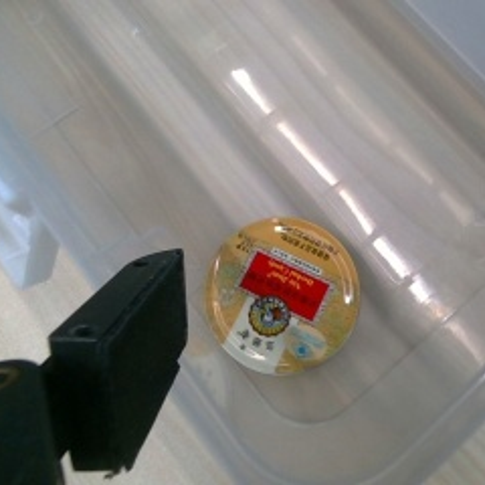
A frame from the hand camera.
Question: What's the camera depth reading for the round gold herbal candy tin @ x=283, y=279?
Answer: approximately 20.2 cm

Question: teleop here, will the round gold herbal candy tin @ x=283, y=279 fit between the pads at 3 cm open?
Answer: no

Question: Roughly how far is the round gold herbal candy tin @ x=283, y=279 from the box @ x=479, y=130 in the actual scene?
Answer: approximately 14.1 cm

